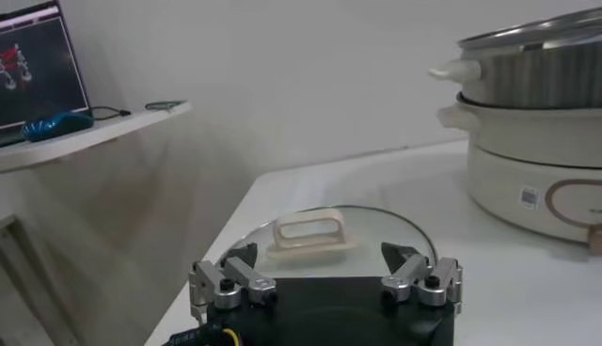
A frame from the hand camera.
Query: How far into the scene is pixel (16, 81), counting from the camera? In cm, please. A rough figure will do.
Result: 71
Query: How far into the scene is pixel (39, 280), counting from the camera? In cm, please. A rough figure will do.
Result: 110
Query: How far into the scene is pixel (164, 295), counting from the camera? In cm, please. A rough figure will do.
Result: 104
